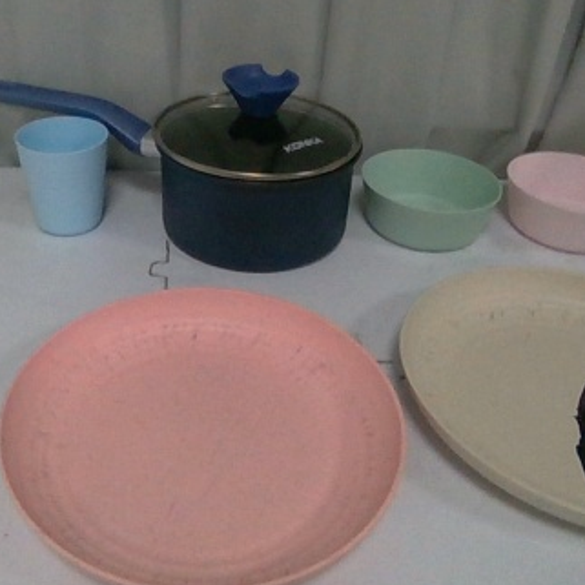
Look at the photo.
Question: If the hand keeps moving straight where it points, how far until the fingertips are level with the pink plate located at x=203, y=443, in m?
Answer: 0.227 m.

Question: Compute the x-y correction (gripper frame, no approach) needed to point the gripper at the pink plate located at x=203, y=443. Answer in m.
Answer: 0.007 m left and 0.254 m down.

